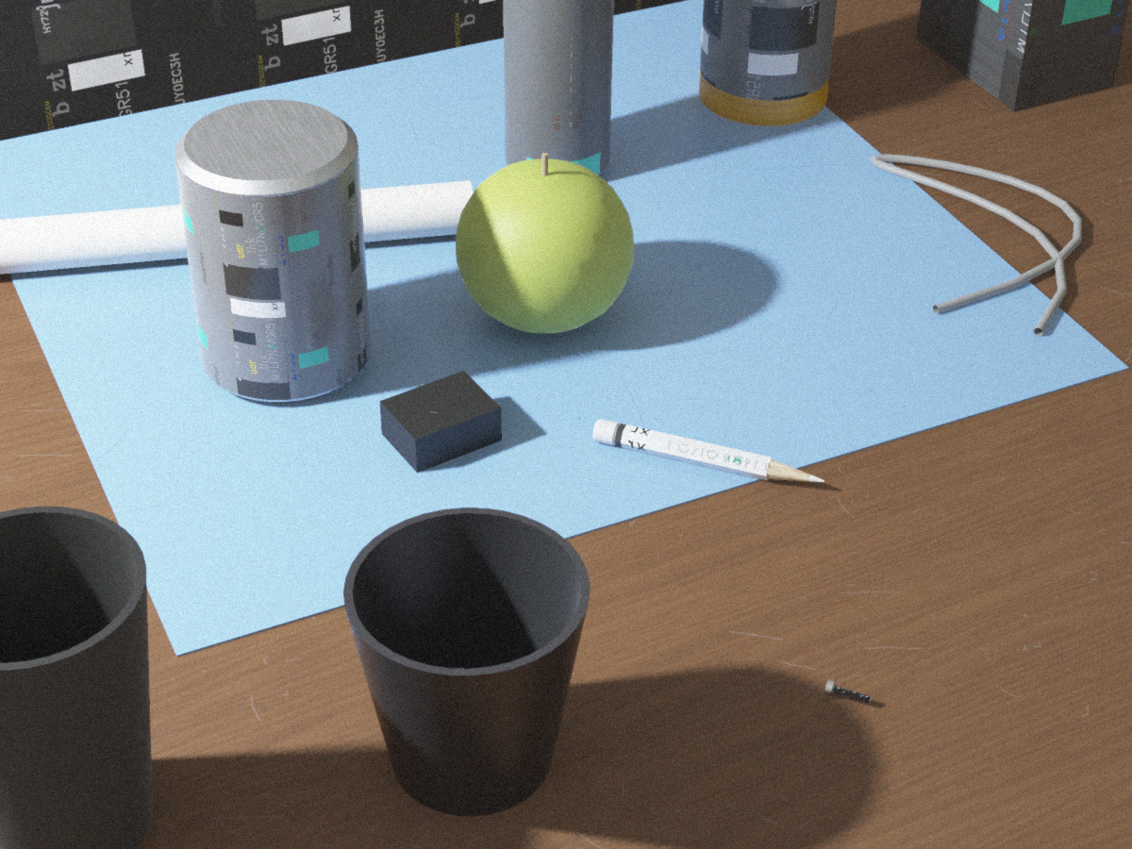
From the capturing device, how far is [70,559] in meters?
0.628

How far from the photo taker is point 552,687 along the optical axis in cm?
63.0

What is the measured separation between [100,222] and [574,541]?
29.0cm

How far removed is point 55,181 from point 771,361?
1.232ft

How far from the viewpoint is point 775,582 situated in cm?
75.5

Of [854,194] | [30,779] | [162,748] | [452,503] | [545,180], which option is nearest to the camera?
[30,779]

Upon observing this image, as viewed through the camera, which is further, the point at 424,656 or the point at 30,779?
the point at 424,656

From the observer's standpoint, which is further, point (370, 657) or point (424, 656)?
point (424, 656)

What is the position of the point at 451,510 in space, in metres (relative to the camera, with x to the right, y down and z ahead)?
(-0.039, 0.029, 0.665)

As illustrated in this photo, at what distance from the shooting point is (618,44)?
1102 millimetres

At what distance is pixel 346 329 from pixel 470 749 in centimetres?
25.1

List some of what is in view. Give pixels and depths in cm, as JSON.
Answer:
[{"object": "cup", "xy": [468, 619], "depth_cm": 68.5}]

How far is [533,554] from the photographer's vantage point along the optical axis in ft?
2.178

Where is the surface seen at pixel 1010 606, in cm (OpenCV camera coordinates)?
(16.9, 6.9, 74.5)

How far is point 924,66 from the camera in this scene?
3.567ft

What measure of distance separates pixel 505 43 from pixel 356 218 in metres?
0.181

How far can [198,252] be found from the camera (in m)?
0.802

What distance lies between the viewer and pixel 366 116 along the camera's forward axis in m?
1.035
